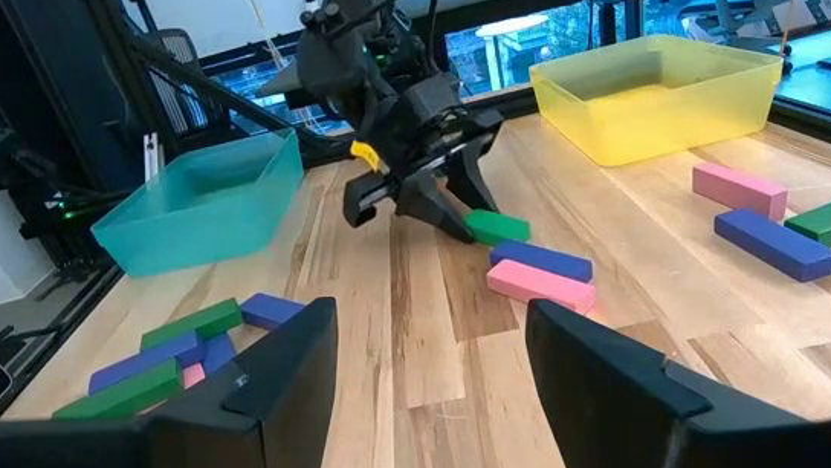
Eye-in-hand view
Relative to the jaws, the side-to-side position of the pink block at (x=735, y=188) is 24.8 centimeters to the right.
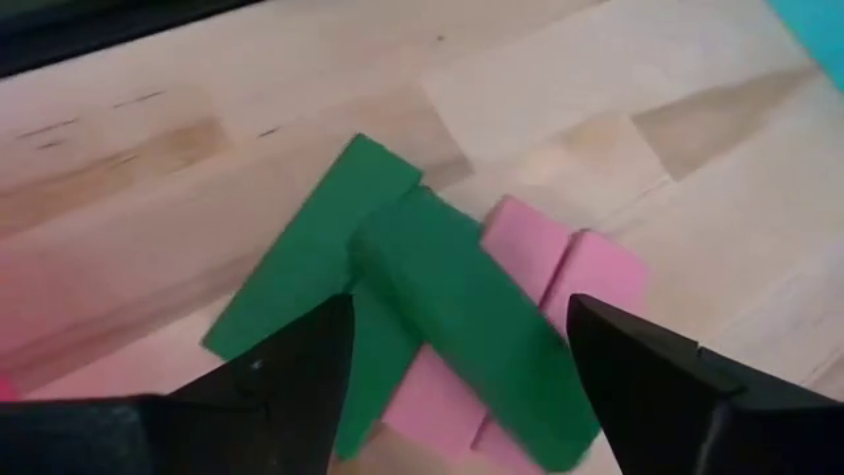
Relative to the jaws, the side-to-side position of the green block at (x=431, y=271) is 1.1 centimeters to the left.
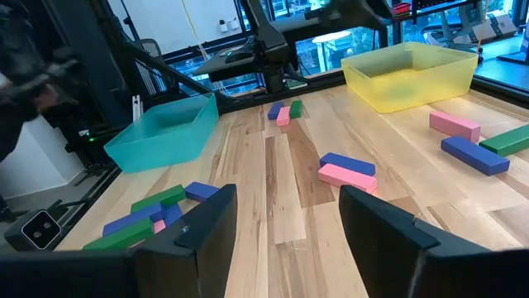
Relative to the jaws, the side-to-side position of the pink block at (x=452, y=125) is 24.8 centimeters to the right.
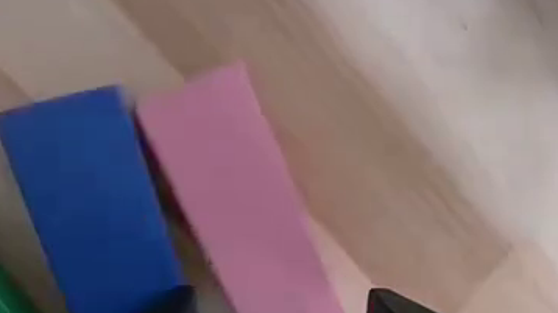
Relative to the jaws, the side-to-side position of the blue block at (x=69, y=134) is 4.5 centimeters to the left.
